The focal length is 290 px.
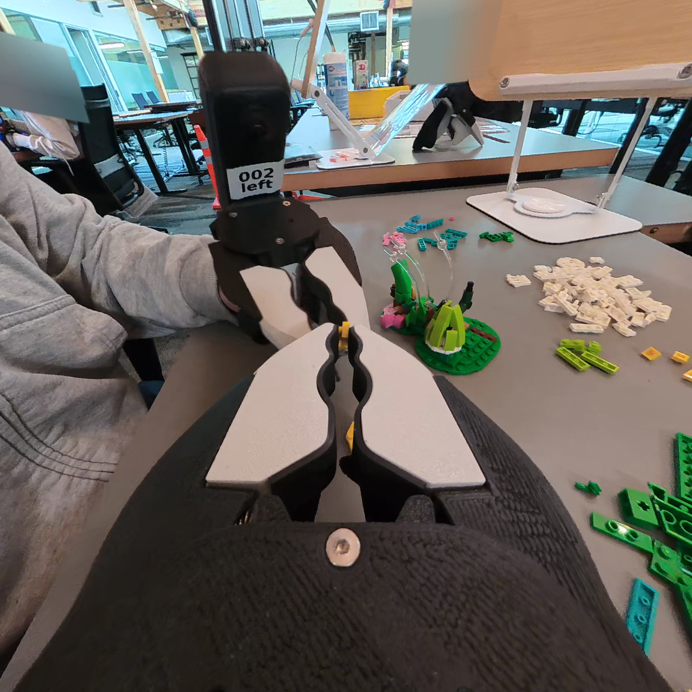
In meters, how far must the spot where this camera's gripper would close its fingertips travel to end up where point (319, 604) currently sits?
0.111

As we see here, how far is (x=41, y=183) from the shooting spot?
281 mm

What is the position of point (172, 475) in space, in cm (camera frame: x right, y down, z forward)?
(-3.9, 2.9, 6.6)

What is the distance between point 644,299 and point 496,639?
36.5 centimetres

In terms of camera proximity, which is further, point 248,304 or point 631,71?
point 631,71

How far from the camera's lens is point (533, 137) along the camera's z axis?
0.750 metres

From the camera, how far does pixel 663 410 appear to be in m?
0.201

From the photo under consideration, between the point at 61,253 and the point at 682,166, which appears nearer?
the point at 61,253

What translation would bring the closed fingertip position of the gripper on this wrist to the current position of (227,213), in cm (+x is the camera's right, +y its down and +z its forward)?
(-8.3, -8.5, 6.1)

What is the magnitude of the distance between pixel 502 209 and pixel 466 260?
0.659 feet

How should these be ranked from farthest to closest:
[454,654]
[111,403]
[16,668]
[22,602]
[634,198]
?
[634,198]
[111,403]
[22,602]
[16,668]
[454,654]

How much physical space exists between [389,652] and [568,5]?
62.3cm

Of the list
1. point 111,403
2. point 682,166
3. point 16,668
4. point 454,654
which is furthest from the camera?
point 682,166

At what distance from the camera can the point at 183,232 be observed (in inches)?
99.14

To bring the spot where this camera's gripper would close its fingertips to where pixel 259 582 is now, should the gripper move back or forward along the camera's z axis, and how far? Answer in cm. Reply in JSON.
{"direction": "back", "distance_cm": 9.9}

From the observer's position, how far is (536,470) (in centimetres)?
6.7

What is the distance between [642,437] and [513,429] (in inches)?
3.10

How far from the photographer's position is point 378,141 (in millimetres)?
652

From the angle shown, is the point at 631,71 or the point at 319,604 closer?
the point at 319,604

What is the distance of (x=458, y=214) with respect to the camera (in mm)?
503

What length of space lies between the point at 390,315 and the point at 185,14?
7.541 metres

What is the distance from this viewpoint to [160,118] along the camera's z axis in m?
3.080

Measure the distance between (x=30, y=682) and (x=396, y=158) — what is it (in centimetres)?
78.2

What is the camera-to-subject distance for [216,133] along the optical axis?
15.6cm

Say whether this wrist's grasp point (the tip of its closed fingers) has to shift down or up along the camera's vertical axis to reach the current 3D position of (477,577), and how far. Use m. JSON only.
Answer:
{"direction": "down", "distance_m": 0.045}

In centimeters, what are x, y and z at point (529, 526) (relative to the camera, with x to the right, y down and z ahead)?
(3.6, 3.5, 5.6)

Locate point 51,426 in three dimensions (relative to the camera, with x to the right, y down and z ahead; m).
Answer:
(-0.222, 0.061, 0.219)
